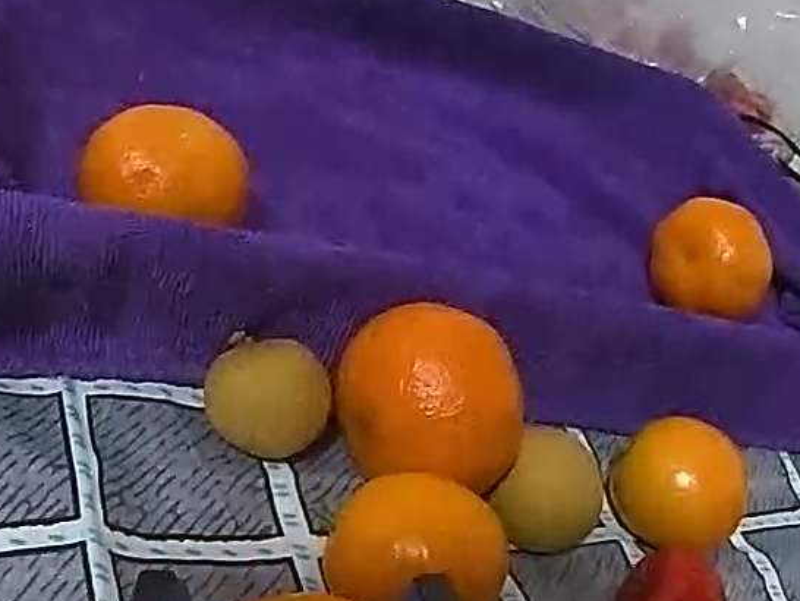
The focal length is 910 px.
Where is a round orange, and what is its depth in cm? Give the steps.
Location: (425, 387)
Edge pixels: (336, 379), (522, 408)
Size in the image = sqrt((522 - 336)^2 + (408 - 379)^2) = 188 px
Actual size ≈ 3.7 cm
Depth = focal length * actual size / size in the image = 910 * 3.7 / 188 = 17.9 cm
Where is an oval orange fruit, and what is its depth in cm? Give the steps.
Location: (400, 526)
Edge pixels: (324, 548), (507, 552)
Size in the image = sqrt((507 - 324)^2 + (552 - 548)^2) = 183 px
Actual size ≈ 3.2 cm
Depth = focal length * actual size / size in the image = 910 * 3.2 / 183 = 15.9 cm
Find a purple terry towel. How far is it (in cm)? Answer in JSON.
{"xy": [482, 161], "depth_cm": 31.9}
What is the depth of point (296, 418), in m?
0.18
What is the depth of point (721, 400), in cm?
23.1
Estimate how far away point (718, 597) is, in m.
0.17
